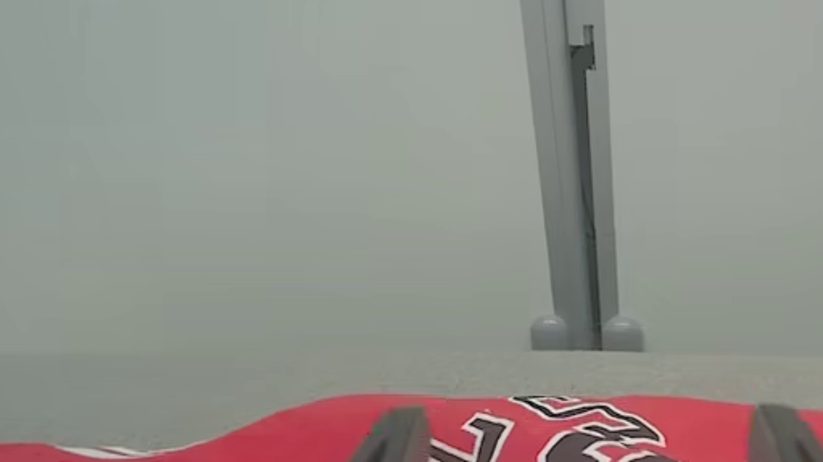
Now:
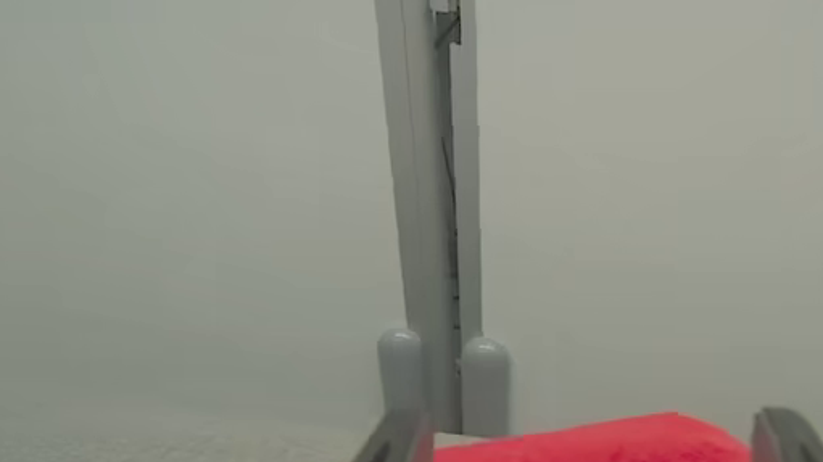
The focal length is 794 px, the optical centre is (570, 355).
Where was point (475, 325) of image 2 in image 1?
[613, 309]
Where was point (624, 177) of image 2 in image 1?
[735, 166]
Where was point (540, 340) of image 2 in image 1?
[669, 315]
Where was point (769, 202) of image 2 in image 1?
out of view
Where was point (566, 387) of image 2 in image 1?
[693, 355]
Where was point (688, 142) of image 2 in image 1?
[788, 130]
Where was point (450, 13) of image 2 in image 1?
[585, 46]
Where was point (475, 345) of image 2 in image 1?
[613, 323]
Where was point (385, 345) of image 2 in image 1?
[536, 329]
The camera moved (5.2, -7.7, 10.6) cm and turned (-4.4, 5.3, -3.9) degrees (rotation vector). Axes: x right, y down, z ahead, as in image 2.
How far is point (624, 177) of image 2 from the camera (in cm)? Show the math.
In image 1: (735, 166)
Lens distortion: small
Without the rotation = (735, 166) rotated by (4.4, -5.3, 3.9) degrees = (677, 113)
Disparity in y = 113 - 177 = -64 px
Pixels from centre = 113 - 355 = -242 px
Depth = (focal length * move down - pixels from centre * move ahead) / disparity = (794 * (-7.7) - (-242) * 10.6) / (-64) = (-6113.8 - (-2565.2)) / (-64) = -3548.6 / (-64) = 55.4 cm
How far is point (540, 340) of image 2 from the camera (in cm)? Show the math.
In image 1: (669, 315)
Lens distortion: small
Without the rotation = (669, 315) rotated by (4.4, -5.3, 3.9) degrees = (600, 258)
Disparity in y = 258 - 340 = -82 px
Pixels from centre = 258 - 355 = -97 px
Depth = (focal length * move down - pixels from centre * move ahead) / disparity = (794 * (-7.7) - (-97) * 10.6) / (-82) = (-6113.8 - (-1028.2)) / (-82) = -5085.6 / (-82) = 62.0 cm
